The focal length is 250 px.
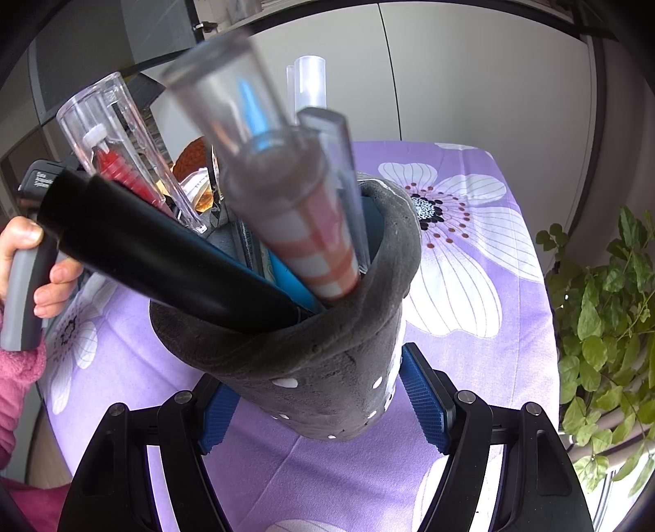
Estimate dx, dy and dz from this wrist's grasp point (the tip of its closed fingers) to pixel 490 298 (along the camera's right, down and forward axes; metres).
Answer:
(0.106, -0.024, 0.010)

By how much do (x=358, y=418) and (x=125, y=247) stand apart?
0.283ft

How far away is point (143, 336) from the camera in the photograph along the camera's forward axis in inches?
6.92

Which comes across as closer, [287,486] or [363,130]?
[287,486]

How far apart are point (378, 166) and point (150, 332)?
1.026ft

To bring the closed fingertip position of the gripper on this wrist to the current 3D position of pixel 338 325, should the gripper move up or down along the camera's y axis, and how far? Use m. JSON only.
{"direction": "up", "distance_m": 0.028}

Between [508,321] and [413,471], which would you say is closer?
[413,471]

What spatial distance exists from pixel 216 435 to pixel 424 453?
9.0 cm

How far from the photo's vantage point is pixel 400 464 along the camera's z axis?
9.0cm

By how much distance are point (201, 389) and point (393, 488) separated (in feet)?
0.30

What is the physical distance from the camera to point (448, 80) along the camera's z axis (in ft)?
1.21

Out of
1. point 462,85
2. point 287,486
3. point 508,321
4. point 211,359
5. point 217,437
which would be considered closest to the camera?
point 211,359

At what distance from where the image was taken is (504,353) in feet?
0.37

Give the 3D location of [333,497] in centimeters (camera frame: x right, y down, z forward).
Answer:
(0.4, 9.9, 8.4)

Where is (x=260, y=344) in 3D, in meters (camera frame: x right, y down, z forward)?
(-0.013, 0.013, 0.047)

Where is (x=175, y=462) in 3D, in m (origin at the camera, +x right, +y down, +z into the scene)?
(-0.037, 0.045, 0.042)

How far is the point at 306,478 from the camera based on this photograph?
0.09m

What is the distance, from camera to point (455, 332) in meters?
0.13

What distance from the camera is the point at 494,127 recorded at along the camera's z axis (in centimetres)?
40.1

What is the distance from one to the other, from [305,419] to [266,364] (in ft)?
0.13

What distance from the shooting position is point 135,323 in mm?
189

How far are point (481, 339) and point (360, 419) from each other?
0.291 feet

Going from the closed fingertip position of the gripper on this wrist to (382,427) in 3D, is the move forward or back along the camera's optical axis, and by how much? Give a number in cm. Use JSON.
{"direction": "back", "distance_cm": 2.4}

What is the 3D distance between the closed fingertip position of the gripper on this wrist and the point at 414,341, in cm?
4.9

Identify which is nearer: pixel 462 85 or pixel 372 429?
pixel 372 429

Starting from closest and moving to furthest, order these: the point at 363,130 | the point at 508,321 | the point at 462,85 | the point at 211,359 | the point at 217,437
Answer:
the point at 211,359 → the point at 217,437 → the point at 508,321 → the point at 462,85 → the point at 363,130

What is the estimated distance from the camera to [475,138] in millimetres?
444
